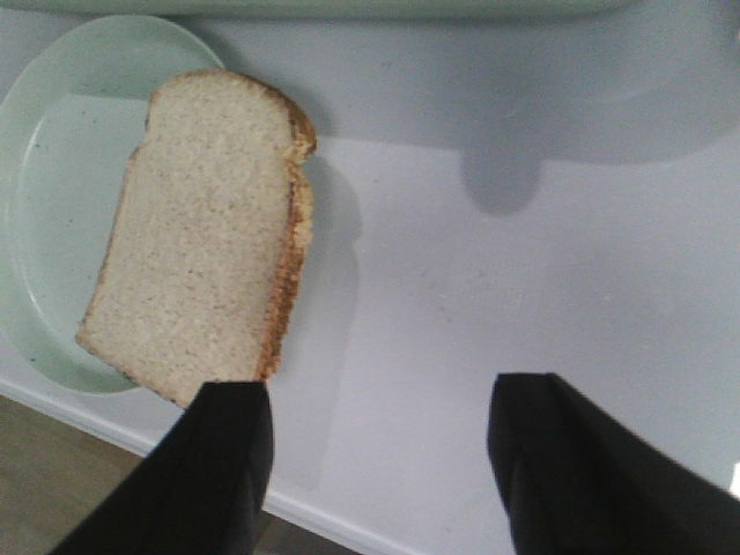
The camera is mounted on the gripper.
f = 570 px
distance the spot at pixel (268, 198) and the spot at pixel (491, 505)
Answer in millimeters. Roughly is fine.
146 mm
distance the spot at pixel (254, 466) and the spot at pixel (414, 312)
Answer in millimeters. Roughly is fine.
143 mm
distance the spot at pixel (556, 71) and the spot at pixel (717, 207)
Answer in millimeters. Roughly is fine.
75 mm
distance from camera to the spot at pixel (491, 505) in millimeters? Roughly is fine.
218 mm
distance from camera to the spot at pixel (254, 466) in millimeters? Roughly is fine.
98 mm
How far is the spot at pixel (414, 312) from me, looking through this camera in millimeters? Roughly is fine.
235 mm
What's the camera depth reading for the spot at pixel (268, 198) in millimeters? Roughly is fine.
225 mm
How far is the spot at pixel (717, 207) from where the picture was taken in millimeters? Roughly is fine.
194 mm
